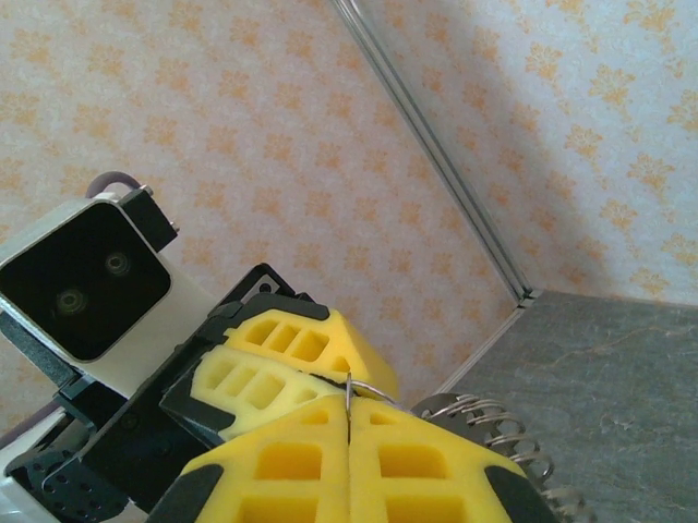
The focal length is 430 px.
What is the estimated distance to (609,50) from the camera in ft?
1.593

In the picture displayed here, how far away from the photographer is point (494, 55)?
0.611m

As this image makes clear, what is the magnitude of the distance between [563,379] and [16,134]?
878 mm

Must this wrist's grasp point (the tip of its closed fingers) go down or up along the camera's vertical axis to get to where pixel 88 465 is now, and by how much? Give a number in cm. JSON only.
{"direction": "down", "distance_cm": 2.9}

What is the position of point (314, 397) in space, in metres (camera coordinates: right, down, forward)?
(-0.010, 0.036, 0.110)

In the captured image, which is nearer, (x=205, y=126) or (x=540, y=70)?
(x=540, y=70)

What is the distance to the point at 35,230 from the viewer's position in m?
0.134

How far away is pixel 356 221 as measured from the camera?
80.0 centimetres

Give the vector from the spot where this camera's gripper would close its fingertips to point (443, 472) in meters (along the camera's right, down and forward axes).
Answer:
(0.014, -0.001, -0.025)

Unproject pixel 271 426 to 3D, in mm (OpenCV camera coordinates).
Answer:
(-15, 30, 76)

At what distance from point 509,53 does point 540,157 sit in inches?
6.57

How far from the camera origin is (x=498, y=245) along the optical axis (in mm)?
890

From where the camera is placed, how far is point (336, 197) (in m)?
0.783

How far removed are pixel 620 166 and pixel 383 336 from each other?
19.08 inches

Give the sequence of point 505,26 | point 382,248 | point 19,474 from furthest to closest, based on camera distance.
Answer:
point 382,248 > point 505,26 > point 19,474

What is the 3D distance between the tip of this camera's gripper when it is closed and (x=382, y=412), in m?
0.013

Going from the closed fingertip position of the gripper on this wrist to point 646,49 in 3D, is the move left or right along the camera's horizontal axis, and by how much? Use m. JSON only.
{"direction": "right", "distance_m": 0.315}

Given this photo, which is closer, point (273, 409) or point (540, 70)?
point (273, 409)

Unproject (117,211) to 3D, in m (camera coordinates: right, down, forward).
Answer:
(-0.078, -0.015, 0.141)

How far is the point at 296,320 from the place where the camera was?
0.462 ft

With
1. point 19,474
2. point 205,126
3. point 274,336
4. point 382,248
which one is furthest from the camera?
point 382,248

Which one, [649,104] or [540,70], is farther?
[540,70]

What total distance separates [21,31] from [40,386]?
514 mm

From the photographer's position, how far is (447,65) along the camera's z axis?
2.282 ft

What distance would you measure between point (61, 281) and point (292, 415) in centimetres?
9.5

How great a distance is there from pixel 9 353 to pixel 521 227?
2.849ft

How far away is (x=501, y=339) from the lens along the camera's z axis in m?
0.809
